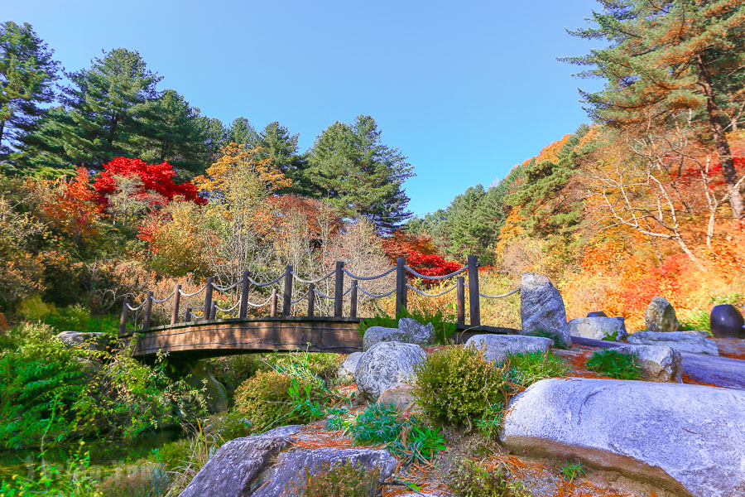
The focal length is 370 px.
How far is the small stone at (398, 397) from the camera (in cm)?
352.8
